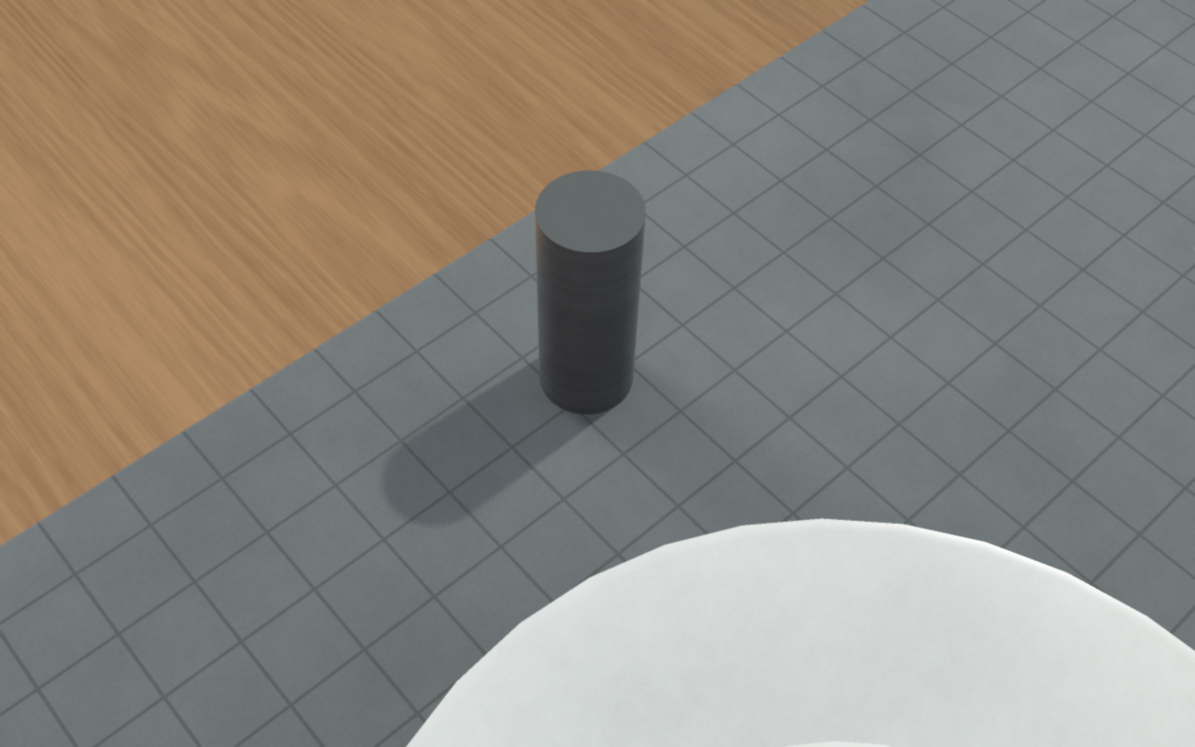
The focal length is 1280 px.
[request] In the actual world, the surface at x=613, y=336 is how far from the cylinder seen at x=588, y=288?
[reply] 21 millimetres
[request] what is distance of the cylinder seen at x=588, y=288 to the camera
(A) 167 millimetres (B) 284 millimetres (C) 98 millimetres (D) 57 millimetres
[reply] (B) 284 millimetres
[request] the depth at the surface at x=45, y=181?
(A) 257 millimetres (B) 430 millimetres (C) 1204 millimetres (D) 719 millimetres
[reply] (C) 1204 millimetres
